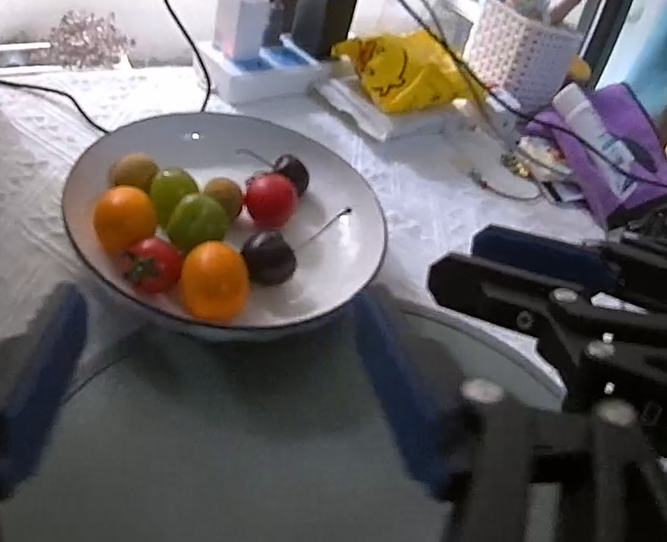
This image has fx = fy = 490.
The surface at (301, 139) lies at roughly 12.6 inches from the camera.
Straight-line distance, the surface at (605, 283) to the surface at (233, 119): 9.9 inches.
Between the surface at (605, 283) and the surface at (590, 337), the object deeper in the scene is the surface at (605, 283).
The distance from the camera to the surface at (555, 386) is 10.8 inches.
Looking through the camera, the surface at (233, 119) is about 12.4 inches away.
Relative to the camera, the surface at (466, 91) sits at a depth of 17.1 inches.
